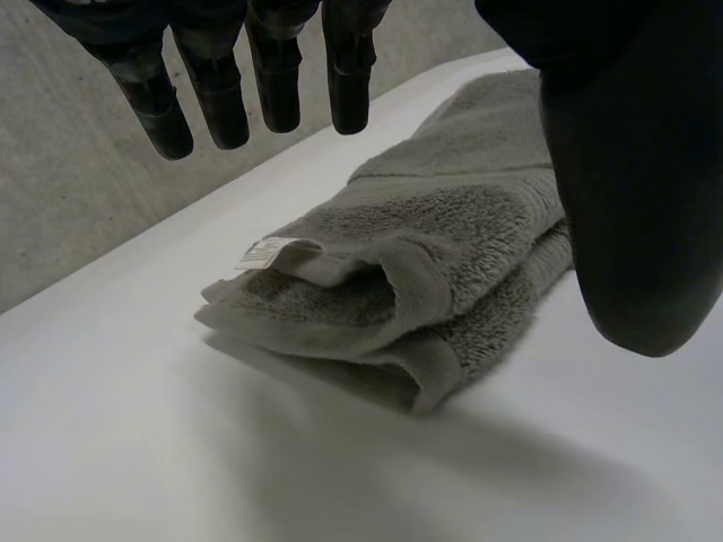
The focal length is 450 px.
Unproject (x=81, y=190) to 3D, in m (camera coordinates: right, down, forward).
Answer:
(-0.370, -0.112, 0.580)

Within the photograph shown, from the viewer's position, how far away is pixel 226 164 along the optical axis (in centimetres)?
69.5

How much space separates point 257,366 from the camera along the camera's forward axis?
0.996ft

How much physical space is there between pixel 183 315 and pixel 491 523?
31.6cm

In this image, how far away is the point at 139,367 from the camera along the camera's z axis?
0.351m

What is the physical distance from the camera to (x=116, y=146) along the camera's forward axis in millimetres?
597

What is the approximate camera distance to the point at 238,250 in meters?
0.477

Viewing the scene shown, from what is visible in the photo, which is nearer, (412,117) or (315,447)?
(315,447)

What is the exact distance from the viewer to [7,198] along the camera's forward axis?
533 mm

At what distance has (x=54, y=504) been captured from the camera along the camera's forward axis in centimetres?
26.0

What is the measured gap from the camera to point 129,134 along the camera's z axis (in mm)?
604

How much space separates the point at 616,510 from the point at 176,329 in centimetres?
34.0

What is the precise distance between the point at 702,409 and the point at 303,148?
647mm

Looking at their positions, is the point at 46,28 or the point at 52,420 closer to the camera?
the point at 52,420

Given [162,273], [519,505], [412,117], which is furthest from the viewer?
[412,117]

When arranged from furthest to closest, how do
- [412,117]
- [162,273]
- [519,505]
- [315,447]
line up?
[412,117]
[162,273]
[315,447]
[519,505]

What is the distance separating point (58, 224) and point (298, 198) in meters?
0.316

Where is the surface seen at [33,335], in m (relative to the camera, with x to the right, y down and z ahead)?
(-0.339, 0.063, 0.452)

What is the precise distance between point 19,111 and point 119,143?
0.357ft

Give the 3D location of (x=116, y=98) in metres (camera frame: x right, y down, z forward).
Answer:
(-0.329, -0.236, 0.588)

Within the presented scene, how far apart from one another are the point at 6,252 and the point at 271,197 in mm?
331

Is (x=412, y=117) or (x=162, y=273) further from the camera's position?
(x=412, y=117)

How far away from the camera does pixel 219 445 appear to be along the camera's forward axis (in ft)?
0.844
